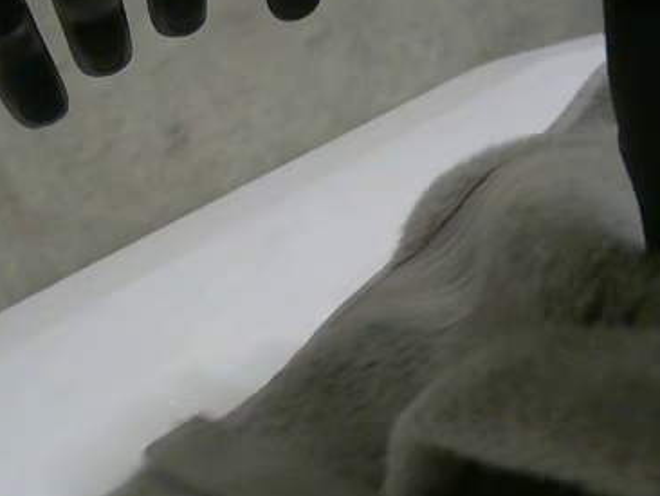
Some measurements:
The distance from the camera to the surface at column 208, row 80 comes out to 70.5 cm.
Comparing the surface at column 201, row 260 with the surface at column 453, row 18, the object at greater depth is the surface at column 453, row 18.
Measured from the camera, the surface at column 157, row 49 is 67.3 cm away.
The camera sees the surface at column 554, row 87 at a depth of 61.5 cm.
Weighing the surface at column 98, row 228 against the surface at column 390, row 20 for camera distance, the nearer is the surface at column 98, row 228.
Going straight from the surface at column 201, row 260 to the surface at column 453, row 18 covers 57.4 cm.
